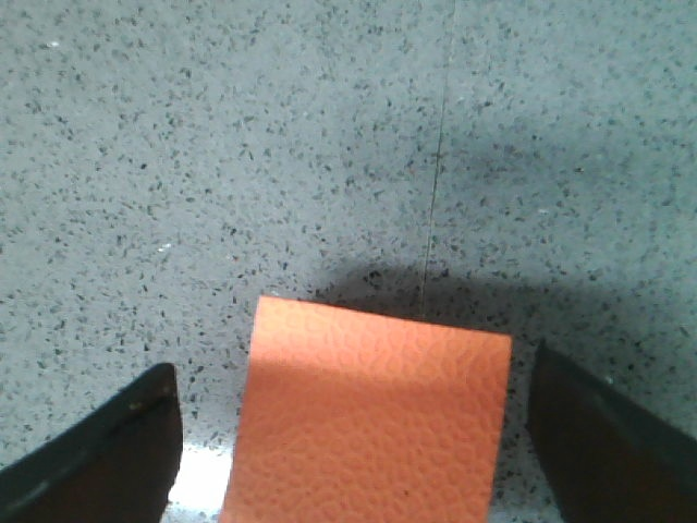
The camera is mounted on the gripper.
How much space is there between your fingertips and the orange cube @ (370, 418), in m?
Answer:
0.01
